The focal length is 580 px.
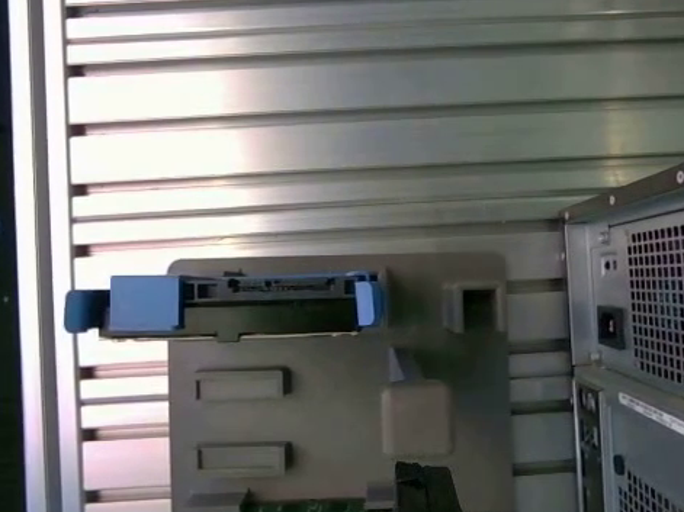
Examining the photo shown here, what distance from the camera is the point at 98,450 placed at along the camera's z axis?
1.249 feet

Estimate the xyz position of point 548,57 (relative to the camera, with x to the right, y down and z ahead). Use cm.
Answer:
(13.8, -13.3, 37.4)

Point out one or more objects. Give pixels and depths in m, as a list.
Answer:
- circuit board strip (288,508): 0.356 m
- disk (230,306): 0.224 m
- holder (318,415): 0.364 m

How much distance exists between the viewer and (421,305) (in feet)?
1.20

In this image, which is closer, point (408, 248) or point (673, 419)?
point (673, 419)

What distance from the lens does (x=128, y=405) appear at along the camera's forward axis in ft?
1.25

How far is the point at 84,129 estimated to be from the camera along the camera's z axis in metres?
0.39

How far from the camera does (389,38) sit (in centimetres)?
38.1

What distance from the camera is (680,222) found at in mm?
245

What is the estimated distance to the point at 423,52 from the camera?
379 mm

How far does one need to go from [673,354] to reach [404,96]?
22.6 cm

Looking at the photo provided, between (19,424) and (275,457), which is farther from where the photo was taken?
(19,424)

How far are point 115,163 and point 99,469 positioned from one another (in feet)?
0.65

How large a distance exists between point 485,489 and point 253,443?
15.1 centimetres

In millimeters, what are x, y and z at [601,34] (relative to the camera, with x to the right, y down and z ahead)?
(175, -150, 373)

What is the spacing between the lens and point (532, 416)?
1.195ft

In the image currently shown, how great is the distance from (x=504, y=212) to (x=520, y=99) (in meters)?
0.08

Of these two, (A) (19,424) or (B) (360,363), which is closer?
(B) (360,363)
